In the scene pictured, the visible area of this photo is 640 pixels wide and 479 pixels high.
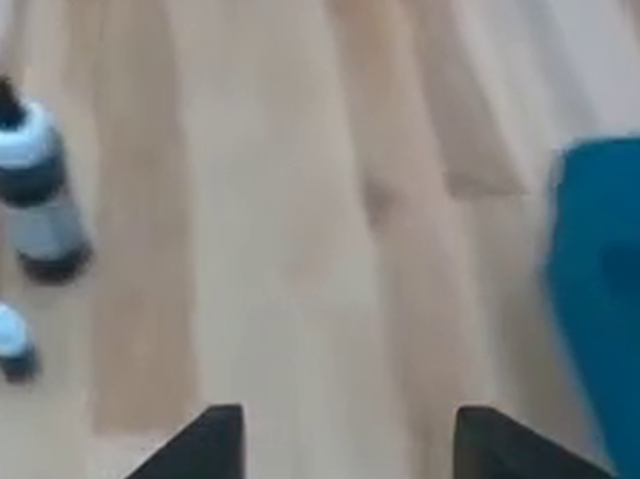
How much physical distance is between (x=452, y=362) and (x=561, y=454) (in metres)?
0.330

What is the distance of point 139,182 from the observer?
475mm

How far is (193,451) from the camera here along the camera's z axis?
9.0 cm

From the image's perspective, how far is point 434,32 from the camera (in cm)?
54.9

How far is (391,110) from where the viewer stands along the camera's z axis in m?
0.510

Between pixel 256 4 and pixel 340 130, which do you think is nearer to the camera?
pixel 340 130

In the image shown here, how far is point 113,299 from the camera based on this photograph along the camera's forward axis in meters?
0.431

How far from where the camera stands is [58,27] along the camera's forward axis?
543 millimetres

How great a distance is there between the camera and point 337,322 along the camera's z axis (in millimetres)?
428

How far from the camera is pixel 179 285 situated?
43.7 centimetres

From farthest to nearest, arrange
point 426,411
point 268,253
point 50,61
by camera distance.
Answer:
point 50,61 > point 268,253 > point 426,411

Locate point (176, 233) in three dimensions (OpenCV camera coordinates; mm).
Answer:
(-71, -3, 455)

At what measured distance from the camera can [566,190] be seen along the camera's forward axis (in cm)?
40.8

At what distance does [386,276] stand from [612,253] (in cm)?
10.9

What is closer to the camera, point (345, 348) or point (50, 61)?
point (345, 348)

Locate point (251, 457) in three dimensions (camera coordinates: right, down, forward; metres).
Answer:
(-0.030, 0.092, 0.387)

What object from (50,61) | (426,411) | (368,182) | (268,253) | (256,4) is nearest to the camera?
(426,411)

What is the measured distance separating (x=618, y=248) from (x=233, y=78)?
0.730ft

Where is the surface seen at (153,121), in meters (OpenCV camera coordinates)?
(-0.090, -0.063, 0.500)

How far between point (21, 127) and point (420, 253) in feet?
0.641

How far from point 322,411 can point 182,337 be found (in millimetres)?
73

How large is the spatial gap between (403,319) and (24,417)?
0.175 m
